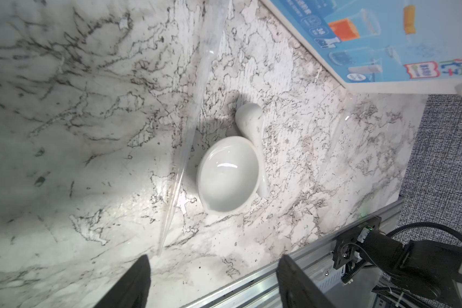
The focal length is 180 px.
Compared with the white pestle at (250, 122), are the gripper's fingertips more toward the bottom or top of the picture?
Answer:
Bottom.
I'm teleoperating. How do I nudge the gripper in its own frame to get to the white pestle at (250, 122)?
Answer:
Right: 0.034 m, up: 0.047 m, forward: 0.090 m.
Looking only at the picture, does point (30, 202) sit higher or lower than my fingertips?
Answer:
Higher.
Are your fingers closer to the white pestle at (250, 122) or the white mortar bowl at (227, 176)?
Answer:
The white mortar bowl.
